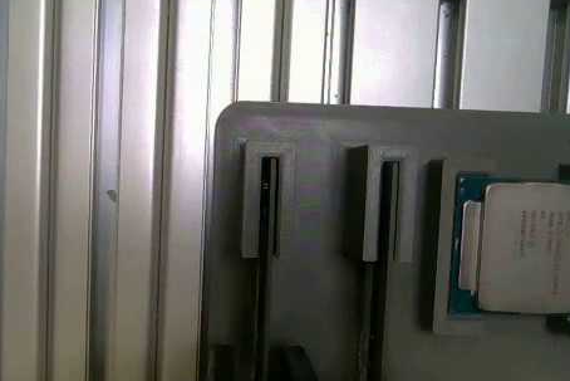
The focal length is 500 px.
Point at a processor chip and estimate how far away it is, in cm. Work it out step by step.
Location: (539, 225)
Endpoints: (533, 311), (542, 182)
Size in the image = √((542 − 533)² + (311 − 182)²) = 129 px
Real size ≈ 4.2 cm
Depth = focal length × real size / size in the image = 500 × 4.2 / 129 = 16.3 cm
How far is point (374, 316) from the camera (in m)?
0.165
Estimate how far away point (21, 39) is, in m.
0.174
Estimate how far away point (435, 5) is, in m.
0.175
